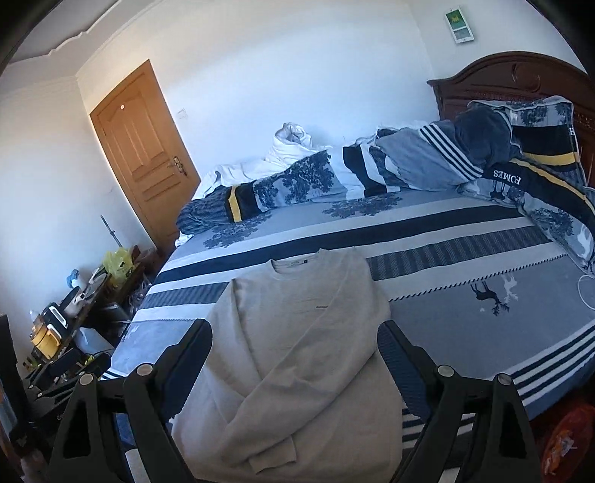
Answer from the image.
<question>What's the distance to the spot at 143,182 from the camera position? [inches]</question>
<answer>76.7</answer>
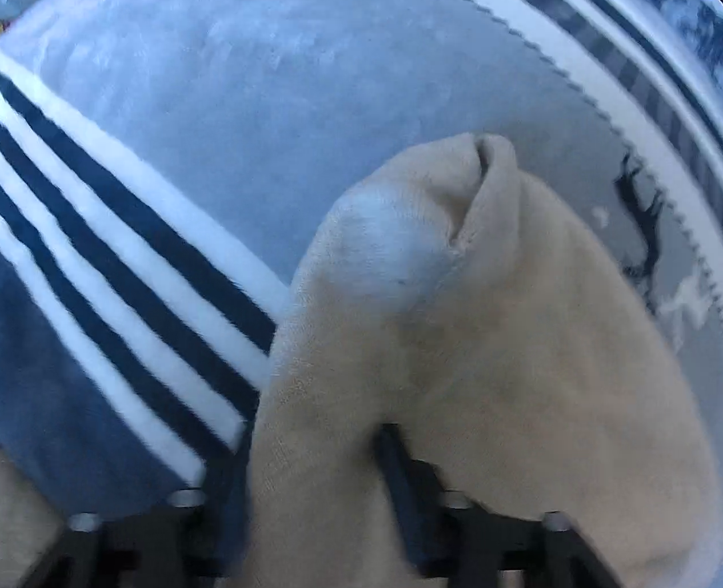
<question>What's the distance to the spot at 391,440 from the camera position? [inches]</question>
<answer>3.8</answer>
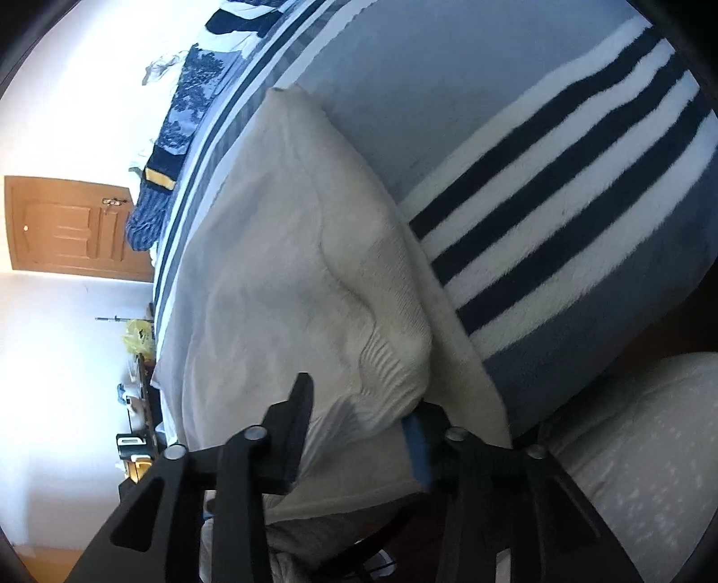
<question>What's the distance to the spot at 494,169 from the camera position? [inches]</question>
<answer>3.5</answer>
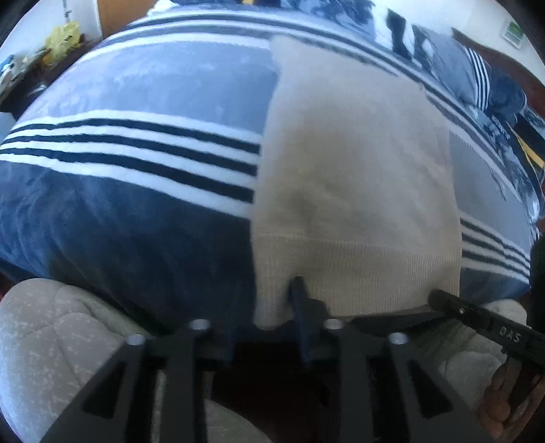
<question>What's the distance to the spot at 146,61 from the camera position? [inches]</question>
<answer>9.6</answer>
